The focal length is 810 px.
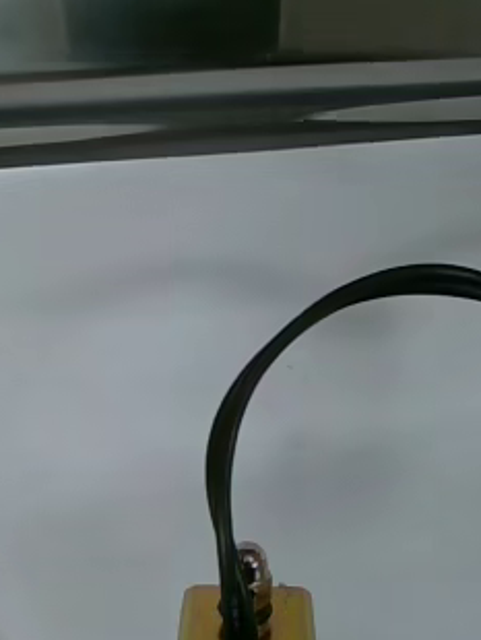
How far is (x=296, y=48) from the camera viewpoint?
0.076 meters

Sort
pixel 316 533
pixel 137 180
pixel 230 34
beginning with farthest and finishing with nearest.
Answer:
pixel 316 533 > pixel 137 180 > pixel 230 34

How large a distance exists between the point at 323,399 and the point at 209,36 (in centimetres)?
6.5

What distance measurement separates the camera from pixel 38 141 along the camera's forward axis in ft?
0.344

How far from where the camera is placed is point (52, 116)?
0.095 m

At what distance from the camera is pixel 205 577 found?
13.6 cm

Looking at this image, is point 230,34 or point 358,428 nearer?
point 230,34

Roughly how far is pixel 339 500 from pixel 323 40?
79 mm

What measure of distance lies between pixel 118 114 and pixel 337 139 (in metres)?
0.030

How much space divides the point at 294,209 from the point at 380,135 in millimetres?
15

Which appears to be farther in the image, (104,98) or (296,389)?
(296,389)

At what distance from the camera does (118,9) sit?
7.3 centimetres

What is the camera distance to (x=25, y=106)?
8.2 centimetres

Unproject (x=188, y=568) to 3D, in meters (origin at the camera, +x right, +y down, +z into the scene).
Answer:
(-0.008, 0.041, 0.135)

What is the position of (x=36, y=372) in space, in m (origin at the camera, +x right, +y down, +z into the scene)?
(-0.030, 0.008, 0.119)

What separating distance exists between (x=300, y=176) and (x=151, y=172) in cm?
2.0

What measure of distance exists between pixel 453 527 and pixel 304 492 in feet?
0.088

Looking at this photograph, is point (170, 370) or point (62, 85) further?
point (170, 370)

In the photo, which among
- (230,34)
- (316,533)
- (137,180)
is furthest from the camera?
(316,533)

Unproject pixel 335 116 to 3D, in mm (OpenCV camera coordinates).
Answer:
(13, -27, 106)

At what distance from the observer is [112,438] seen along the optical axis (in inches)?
4.88

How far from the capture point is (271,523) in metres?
0.132

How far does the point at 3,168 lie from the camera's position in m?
0.107
